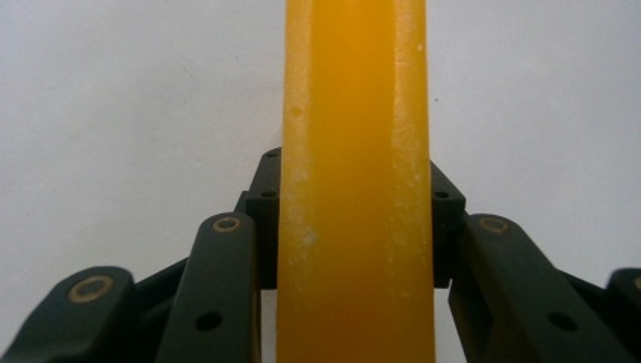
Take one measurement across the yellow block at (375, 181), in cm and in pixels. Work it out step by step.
Physical span ≈ 3.4 cm
Opposite edges: (281, 181), (428, 181)
Apparent span = 428 - 281 = 147 px
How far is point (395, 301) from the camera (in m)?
0.070
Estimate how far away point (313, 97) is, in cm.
7.7
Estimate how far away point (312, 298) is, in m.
0.070
